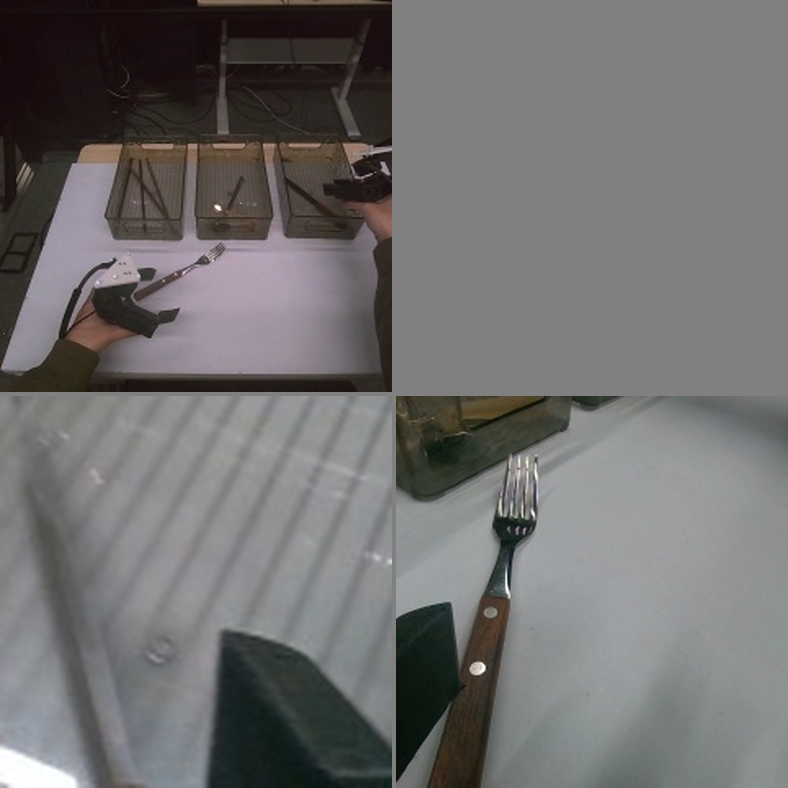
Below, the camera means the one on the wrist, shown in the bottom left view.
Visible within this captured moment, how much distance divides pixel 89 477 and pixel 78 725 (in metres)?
0.077

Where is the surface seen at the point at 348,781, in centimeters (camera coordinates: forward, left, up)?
(7.3, -1.2, -1.6)

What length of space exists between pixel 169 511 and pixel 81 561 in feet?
0.094

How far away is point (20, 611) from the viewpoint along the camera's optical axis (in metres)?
0.210

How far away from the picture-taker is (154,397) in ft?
0.837

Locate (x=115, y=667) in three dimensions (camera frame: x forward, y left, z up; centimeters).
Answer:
(20.3, 2.0, -1.9)

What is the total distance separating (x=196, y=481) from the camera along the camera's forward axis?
0.782 ft

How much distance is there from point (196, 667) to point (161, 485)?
5.8cm

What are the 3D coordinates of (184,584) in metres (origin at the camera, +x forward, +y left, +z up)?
(0.219, 0.004, 0.002)

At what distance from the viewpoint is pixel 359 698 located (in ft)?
0.673

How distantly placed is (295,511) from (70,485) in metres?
0.062

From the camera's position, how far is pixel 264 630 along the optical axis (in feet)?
0.701

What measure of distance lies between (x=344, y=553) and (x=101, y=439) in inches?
2.98

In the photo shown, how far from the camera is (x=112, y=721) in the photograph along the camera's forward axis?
195 mm

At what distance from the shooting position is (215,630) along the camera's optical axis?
0.212m

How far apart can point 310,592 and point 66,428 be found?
86 mm

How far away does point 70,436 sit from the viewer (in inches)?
9.63

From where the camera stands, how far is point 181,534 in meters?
0.227
